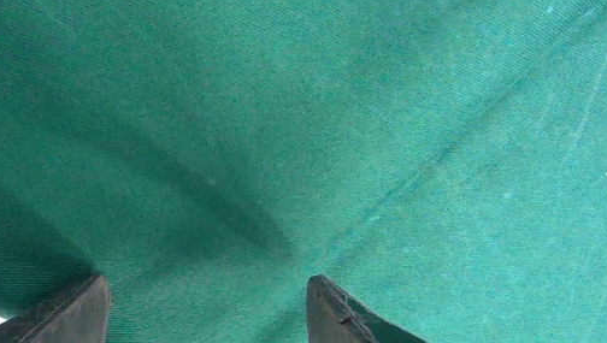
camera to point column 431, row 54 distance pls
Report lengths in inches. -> 6 in
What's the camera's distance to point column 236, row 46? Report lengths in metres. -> 0.13 m
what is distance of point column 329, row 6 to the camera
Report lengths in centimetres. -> 14 cm
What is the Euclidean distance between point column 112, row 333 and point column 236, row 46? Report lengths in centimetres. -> 9 cm
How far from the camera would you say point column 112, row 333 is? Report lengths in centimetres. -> 15 cm
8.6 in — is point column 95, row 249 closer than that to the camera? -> Yep
